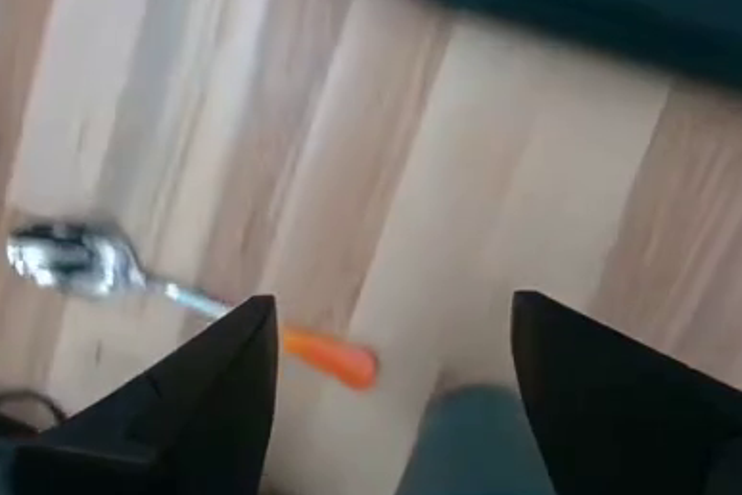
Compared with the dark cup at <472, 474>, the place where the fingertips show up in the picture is higher.
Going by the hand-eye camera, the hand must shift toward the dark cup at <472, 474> down.
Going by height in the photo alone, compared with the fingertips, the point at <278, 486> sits lower.
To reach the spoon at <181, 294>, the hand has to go left.
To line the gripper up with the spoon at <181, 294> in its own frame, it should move 3.3 inches left and 3.2 inches down.
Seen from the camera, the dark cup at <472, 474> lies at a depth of 7.0 inches.
